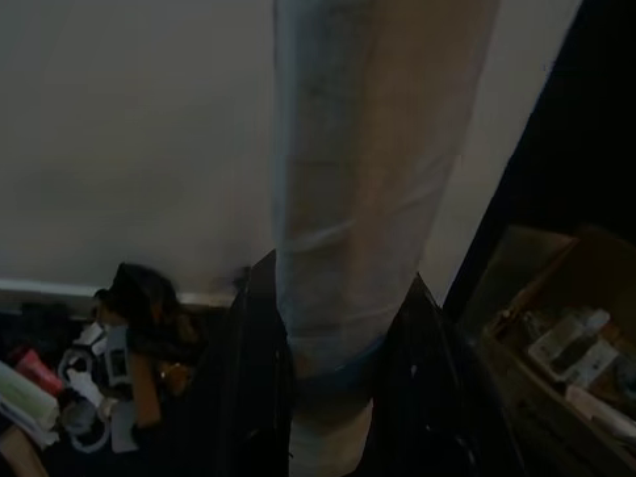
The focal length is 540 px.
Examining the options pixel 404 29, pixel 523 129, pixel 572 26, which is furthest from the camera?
pixel 523 129

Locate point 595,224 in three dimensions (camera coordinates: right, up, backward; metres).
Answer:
(0.381, 0.021, -0.750)

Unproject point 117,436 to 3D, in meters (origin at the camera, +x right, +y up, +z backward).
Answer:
(-0.241, -0.238, -0.646)

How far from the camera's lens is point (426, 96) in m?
0.057

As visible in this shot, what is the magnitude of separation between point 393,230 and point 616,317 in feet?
2.807

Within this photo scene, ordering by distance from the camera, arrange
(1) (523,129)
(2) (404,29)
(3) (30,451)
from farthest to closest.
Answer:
(3) (30,451) > (1) (523,129) > (2) (404,29)

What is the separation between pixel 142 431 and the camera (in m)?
0.644

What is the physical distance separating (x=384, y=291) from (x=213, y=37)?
0.377 meters

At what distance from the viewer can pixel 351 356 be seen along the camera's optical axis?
0.076 metres

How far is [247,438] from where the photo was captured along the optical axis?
61mm

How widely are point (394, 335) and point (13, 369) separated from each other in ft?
2.457

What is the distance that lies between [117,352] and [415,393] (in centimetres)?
67.6

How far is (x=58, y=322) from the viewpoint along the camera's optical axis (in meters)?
0.713

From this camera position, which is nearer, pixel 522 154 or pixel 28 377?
pixel 522 154

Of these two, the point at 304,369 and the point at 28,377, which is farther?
the point at 28,377

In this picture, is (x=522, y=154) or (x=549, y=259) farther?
(x=549, y=259)

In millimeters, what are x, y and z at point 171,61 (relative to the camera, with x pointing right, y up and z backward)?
(-117, 142, -418)

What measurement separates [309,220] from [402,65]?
2.0cm

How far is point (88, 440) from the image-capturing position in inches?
26.18

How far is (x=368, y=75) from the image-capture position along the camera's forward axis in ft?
0.184

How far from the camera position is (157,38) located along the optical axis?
40.3 centimetres

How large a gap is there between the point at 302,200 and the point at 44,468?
731mm

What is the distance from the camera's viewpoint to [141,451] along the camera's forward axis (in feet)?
2.146
